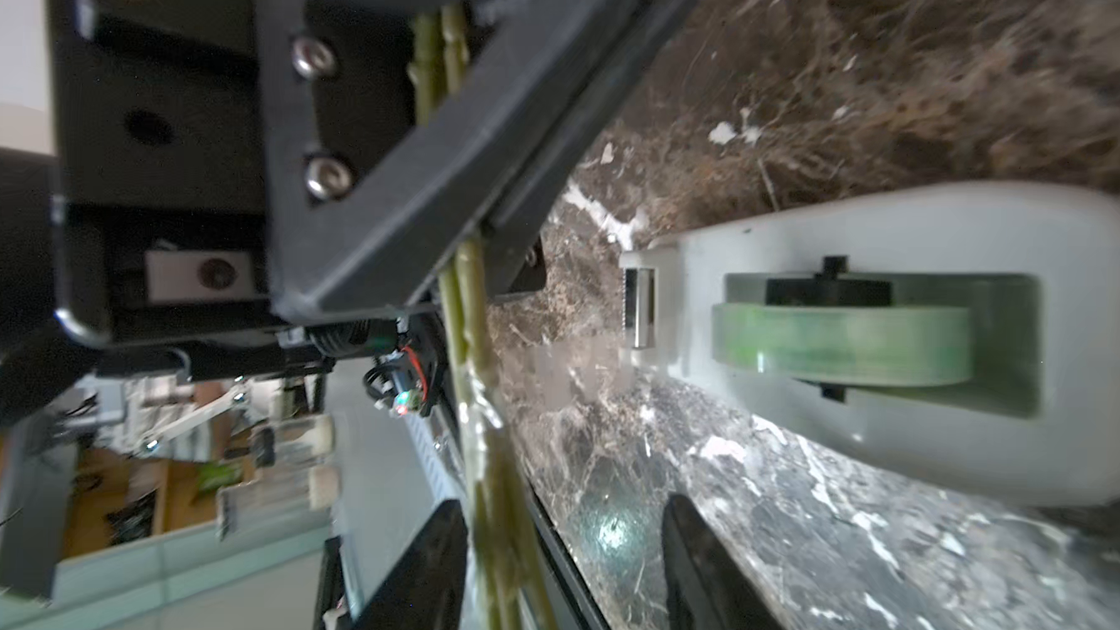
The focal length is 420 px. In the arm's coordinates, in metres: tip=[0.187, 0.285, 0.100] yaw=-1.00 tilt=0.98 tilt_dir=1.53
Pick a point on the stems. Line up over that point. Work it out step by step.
Stems: pixel (490, 523)
Where the gripper would land: (762, 437)
Offset right in the image ≈ 0.007 m, after correcting for the viewing angle (in raw pixels, the point is left of the landing spot)
Offset up in the image ≈ 0.009 m, after correcting for the viewing angle (in raw pixels, the point is below the landing spot)
Image right, in the arm's axes = (cos(yaw), sin(yaw)) = (cos(-1.00), sin(-1.00)) = (0.540, -0.841)
Image up, in the arm's axes = (-sin(yaw), cos(yaw)) = (0.841, 0.540)
Move = offset right · image right + offset up · image up = 0.007 · (0.540, -0.841) + 0.009 · (0.841, 0.540) = (0.011, -0.001) m
New position = tip + move = (0.187, 0.285) + (0.011, -0.001) = (0.198, 0.284) m
Length of the move = √(0.011² + (-0.001)²) = 0.011 m
Already lined up (within 0.02 m)? 0.011 < 0.02, so yes
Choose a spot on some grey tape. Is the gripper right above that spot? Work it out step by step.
Grey tape: pixel (875, 329)
Where the gripper would land: (762, 437)
Offset right in the image ≈ 0.049 m
Offset up in the image ≈ 0.041 m
Image right, in the arm's axes = (cos(yaw), sin(yaw)) = (cos(-1.00), sin(-1.00)) = (0.540, -0.841)
Image up, in the arm's axes = (-sin(yaw), cos(yaw)) = (0.841, 0.540)
Move = offset right · image right + offset up · image up = 0.049 · (0.540, -0.841) + 0.041 · (0.841, 0.540) = (0.061, -0.019) m
New position = tip + move = (0.187, 0.285) + (0.061, -0.019) = (0.248, 0.266) m
Length of the move = √(0.061² + (-0.019)²) = 0.064 m
Lined up (within 0.02 m)? 0.064 ≥ 0.02, so no
